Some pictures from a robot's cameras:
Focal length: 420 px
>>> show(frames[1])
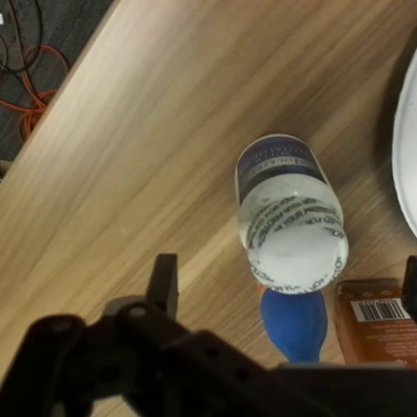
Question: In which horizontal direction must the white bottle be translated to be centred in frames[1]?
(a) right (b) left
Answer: b

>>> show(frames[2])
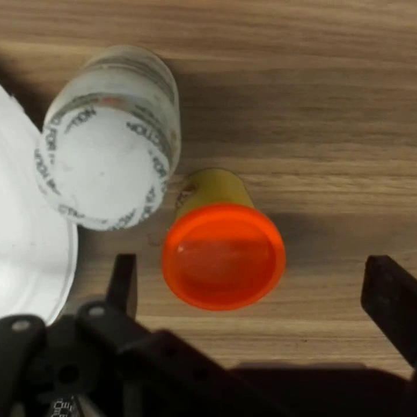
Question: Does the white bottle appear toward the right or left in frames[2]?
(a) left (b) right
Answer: a

